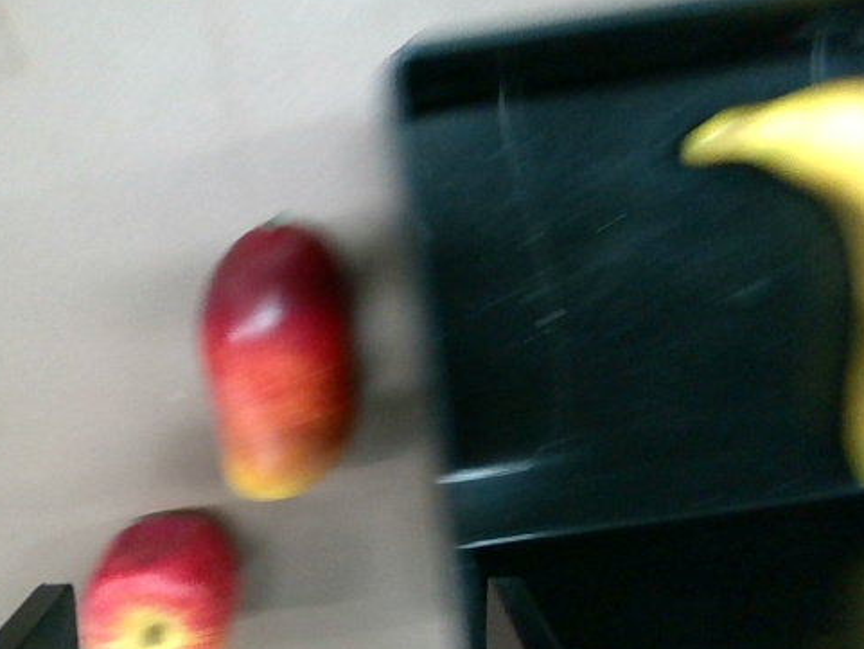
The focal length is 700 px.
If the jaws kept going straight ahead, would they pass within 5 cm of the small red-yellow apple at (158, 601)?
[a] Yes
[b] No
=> b
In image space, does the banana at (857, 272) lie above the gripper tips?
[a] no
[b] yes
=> b
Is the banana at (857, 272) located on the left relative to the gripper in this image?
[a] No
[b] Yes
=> a
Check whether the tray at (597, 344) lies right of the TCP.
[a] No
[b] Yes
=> b
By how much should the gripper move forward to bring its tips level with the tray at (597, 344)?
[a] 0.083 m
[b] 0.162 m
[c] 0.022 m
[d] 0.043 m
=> b
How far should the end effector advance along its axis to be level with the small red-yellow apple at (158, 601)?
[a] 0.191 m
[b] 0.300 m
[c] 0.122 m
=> c
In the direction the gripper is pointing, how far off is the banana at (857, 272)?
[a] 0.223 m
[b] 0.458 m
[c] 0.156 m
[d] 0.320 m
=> c
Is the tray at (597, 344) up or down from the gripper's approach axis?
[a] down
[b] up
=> b
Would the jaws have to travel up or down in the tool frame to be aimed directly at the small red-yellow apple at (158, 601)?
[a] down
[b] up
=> a
